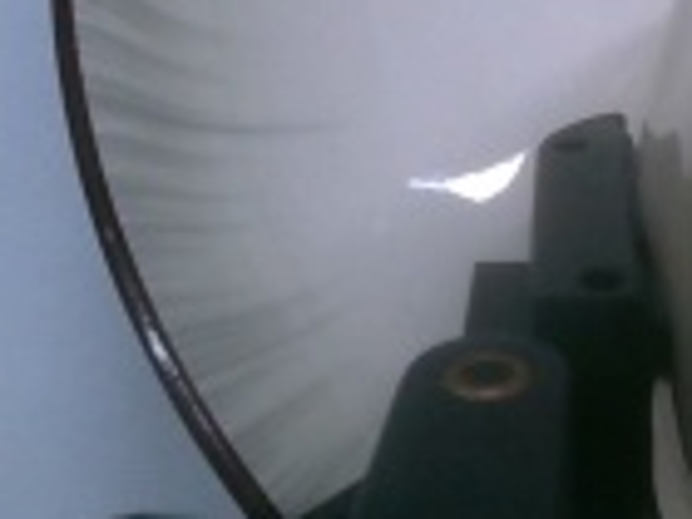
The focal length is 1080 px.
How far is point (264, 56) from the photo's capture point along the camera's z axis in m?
0.119

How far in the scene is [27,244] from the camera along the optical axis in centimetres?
12.3

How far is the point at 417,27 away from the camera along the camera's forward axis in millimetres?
127

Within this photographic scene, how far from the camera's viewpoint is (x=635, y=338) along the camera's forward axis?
7.3cm

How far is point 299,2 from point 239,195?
0.025 m

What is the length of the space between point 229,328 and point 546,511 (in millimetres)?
61

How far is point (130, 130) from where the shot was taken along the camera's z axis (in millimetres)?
101

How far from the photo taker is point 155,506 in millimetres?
119

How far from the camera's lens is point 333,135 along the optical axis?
121 mm

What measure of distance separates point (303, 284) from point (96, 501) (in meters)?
0.030

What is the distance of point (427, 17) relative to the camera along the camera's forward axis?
0.128 metres

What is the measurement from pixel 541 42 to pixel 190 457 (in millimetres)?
62

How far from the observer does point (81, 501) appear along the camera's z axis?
4.68 inches

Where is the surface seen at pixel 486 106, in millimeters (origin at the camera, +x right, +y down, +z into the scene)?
(17, -18, 127)

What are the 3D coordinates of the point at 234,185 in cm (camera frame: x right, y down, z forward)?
(-1.1, -0.8, 11.2)

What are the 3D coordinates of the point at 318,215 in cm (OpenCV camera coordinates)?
(-0.2, -0.5, 11.8)
